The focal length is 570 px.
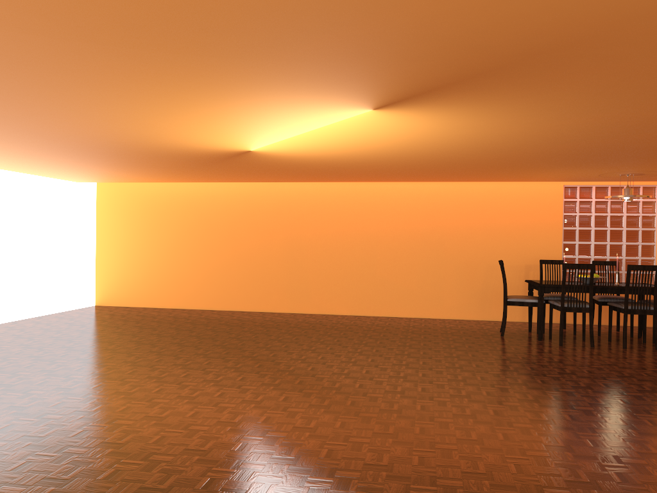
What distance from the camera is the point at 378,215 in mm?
7440

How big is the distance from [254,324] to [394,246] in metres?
2.11

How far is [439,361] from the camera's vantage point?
472 cm

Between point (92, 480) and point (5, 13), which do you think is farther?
point (92, 480)

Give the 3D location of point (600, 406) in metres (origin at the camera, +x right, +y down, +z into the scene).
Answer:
(1.65, 0.97, 3.46)

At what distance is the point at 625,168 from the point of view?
542 centimetres

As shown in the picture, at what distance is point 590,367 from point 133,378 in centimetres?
352

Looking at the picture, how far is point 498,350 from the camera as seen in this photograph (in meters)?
5.24

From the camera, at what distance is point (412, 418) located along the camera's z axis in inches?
125

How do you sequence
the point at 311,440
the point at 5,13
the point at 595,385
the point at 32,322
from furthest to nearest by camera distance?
the point at 32,322
the point at 595,385
the point at 311,440
the point at 5,13

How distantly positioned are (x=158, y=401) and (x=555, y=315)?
5301 mm

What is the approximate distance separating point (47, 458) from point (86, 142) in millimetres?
2653

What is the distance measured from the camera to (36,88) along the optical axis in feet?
9.25

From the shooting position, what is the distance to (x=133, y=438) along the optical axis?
279cm

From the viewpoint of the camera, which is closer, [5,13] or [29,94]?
[5,13]

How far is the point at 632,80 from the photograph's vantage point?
8.26 ft

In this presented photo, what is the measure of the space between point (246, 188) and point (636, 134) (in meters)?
5.09

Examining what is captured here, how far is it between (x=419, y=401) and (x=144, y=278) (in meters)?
5.51

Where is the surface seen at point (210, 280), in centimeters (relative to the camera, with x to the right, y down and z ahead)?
(-162, 47, 784)

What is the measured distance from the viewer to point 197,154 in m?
4.94

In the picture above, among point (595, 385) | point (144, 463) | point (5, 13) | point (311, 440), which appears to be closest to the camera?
point (5, 13)

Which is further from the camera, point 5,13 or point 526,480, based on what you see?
point 526,480

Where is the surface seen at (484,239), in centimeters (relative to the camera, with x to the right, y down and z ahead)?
(197, -9, 721)
